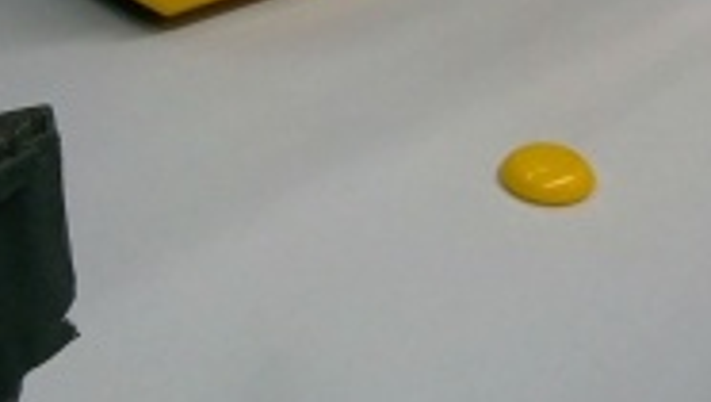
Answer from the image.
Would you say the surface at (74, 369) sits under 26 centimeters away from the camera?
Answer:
Yes.
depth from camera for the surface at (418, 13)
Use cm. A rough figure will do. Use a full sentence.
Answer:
Relative to the camera, the surface at (418, 13) sits at a depth of 36 centimeters.
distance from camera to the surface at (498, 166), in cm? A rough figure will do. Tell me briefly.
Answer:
The depth of the surface at (498, 166) is 26 centimeters.
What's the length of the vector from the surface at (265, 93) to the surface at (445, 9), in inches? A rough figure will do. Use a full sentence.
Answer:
In the real scene, the surface at (265, 93) and the surface at (445, 9) are separated by 4 inches, point to point.
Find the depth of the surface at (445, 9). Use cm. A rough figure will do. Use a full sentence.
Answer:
The distance from the camera to the surface at (445, 9) is 37 centimeters.
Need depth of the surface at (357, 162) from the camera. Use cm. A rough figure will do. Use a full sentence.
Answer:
The z-distance from the camera to the surface at (357, 162) is 26 centimeters.
